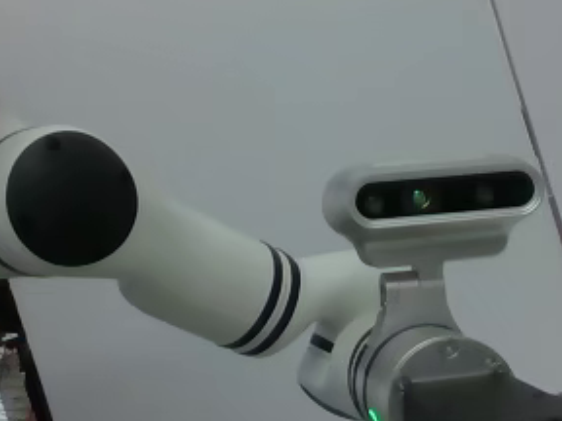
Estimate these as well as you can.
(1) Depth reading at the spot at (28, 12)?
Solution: roughly 87.2 cm
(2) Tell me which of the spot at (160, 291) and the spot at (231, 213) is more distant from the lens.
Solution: the spot at (231, 213)
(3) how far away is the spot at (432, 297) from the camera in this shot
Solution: roughly 54.7 cm
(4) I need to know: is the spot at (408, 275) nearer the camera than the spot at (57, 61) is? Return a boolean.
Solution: true
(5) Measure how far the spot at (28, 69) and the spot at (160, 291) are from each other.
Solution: roughly 34.1 cm
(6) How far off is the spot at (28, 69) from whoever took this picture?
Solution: roughly 87.6 cm
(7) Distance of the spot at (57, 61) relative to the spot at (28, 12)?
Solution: roughly 4.1 cm
